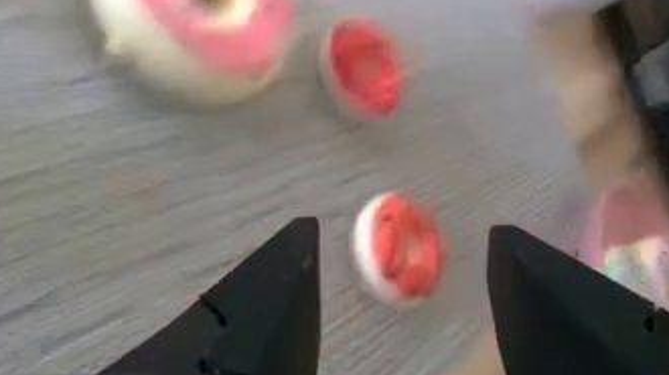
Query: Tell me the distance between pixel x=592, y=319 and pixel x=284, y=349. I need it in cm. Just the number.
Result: 3.5
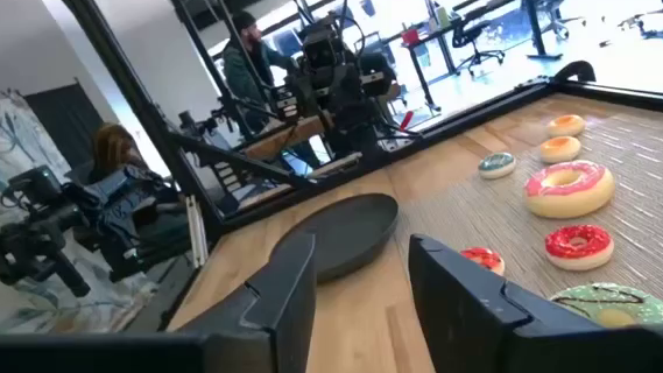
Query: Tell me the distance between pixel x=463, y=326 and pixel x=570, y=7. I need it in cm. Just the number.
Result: 479.9
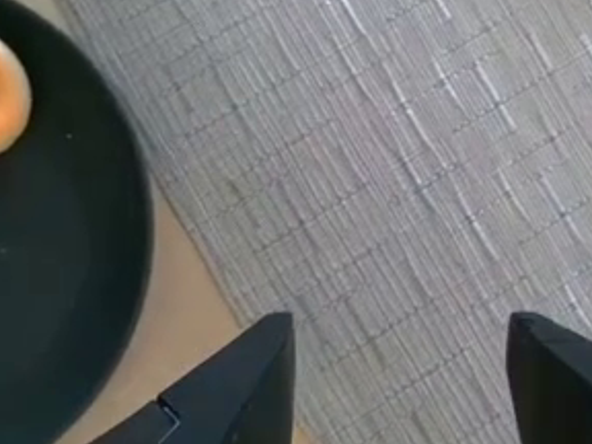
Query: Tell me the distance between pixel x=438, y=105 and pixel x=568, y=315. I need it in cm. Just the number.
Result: 10.5
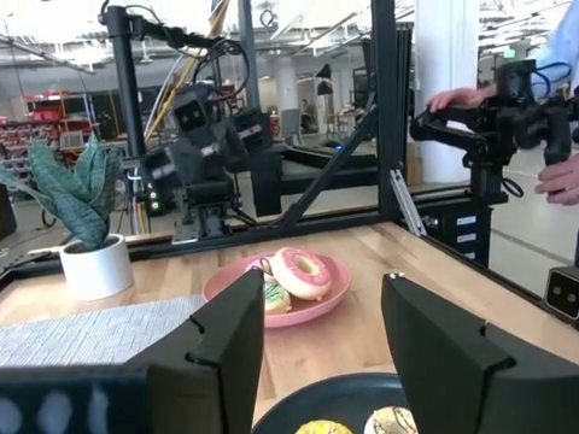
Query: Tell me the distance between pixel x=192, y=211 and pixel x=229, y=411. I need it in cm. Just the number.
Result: 73.0
